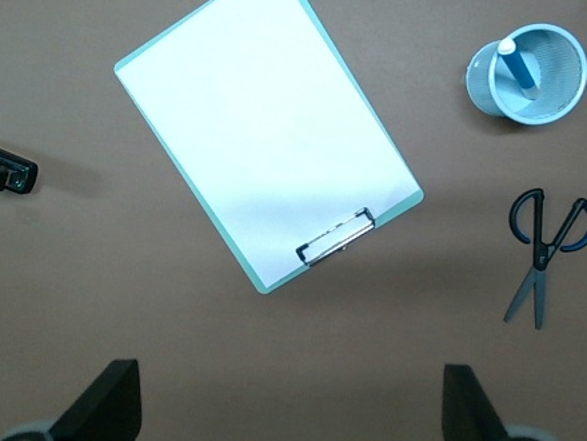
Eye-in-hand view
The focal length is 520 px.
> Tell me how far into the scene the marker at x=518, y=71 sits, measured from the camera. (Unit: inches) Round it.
18
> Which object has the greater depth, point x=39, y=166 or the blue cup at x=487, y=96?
point x=39, y=166
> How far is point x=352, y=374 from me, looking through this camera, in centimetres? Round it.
62
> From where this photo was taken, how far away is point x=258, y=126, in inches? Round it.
23
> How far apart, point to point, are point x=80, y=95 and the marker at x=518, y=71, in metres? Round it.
0.47
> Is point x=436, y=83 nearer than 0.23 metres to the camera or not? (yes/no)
No
